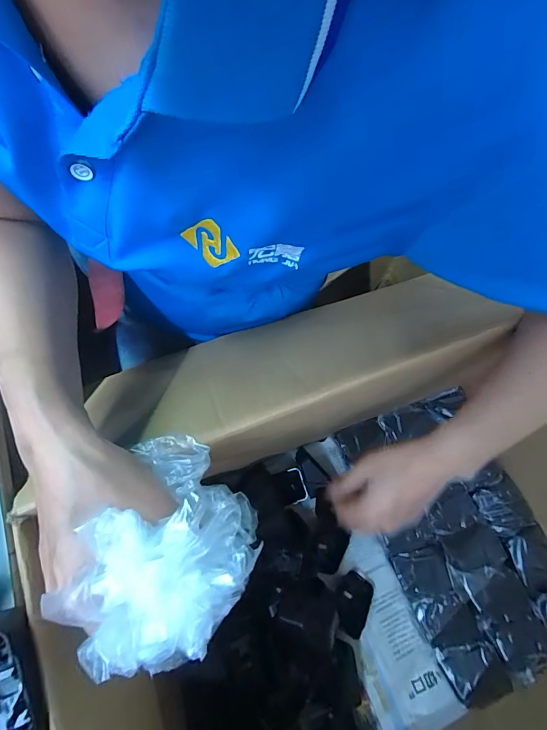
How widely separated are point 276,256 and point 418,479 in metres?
0.26

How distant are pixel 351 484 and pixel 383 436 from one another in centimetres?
16.1

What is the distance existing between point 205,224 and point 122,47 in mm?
71

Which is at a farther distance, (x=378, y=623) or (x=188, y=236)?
(x=378, y=623)

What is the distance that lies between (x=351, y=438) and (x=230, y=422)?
30.4 centimetres

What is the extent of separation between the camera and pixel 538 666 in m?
0.45

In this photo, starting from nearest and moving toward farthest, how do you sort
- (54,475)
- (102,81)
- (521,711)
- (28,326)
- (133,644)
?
(102,81) < (133,644) < (54,475) < (28,326) < (521,711)

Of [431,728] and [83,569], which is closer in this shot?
[83,569]

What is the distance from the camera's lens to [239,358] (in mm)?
353

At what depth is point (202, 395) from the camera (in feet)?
1.02

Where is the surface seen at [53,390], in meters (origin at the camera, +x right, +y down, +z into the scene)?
(-0.129, 0.015, 0.221)

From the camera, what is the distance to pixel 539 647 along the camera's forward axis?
0.46 meters

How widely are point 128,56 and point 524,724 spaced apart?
0.69 m

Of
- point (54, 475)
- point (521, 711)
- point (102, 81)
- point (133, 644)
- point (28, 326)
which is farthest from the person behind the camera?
point (521, 711)

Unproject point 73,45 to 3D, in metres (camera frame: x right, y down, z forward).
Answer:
(-0.078, -0.125, 0.148)

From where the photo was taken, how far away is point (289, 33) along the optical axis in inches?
4.36

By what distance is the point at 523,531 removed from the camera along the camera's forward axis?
0.50 meters

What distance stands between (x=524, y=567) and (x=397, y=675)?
213mm

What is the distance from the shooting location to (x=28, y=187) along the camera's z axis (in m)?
0.21

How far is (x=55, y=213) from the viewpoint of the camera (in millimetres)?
221

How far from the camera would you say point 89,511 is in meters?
0.20

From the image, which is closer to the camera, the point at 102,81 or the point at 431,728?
the point at 102,81

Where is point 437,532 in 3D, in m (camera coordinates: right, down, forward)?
(0.219, 0.223, 0.503)
